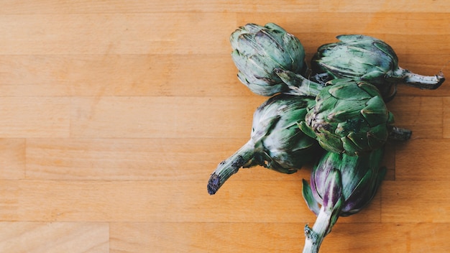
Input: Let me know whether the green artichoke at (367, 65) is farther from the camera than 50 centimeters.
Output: yes
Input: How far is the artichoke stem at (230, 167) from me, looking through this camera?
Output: It's roughly 87.6 centimeters from the lens.
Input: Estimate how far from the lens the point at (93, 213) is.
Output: Estimated at 96.7 centimeters.
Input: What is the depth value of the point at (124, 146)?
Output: Estimated at 96.5 centimeters.
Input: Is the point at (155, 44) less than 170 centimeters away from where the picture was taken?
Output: yes
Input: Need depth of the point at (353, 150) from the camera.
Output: Approximately 84.5 centimeters.
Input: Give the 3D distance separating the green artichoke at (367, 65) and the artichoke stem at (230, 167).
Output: I get 18.5 centimeters.
